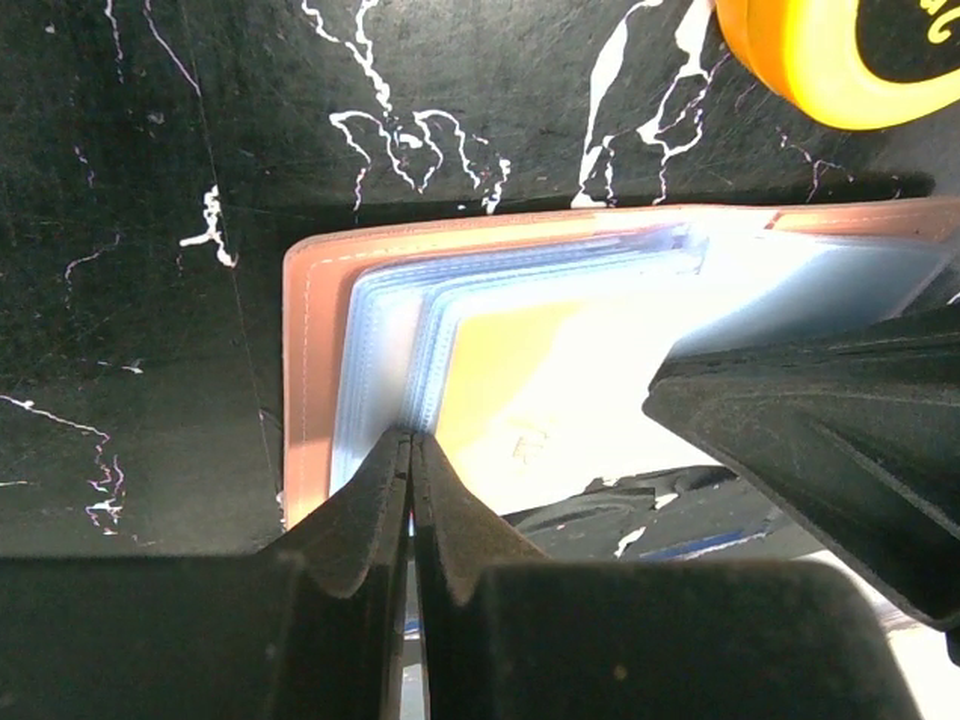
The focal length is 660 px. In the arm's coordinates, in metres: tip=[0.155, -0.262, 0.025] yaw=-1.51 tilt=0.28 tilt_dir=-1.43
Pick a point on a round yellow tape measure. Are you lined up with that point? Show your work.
Round yellow tape measure: pixel (870, 61)
Spot straight below the gripper: (392, 403)
Gap right in the image ≈ 0.065 m
Gap up in the image ≈ 0.085 m
Image right, in the arm's axes = (cos(yaw), sin(yaw)) = (cos(-1.51), sin(-1.51)) = (0.061, -0.998)
Image up, in the arm's axes = (-sin(yaw), cos(yaw)) = (0.998, 0.061)
Move = gap right × image right + gap up × image up = 0.065 × (0.061, -0.998) + 0.085 × (0.998, 0.061) = (0.089, -0.060) m
Goal = tip + move = (0.155, -0.262) + (0.089, -0.060) = (0.244, -0.322) m
Length of the move = √(0.089² + (-0.060)²) = 0.107 m
Lined up (within 0.02 m)? 0.107 ≥ 0.02, so no
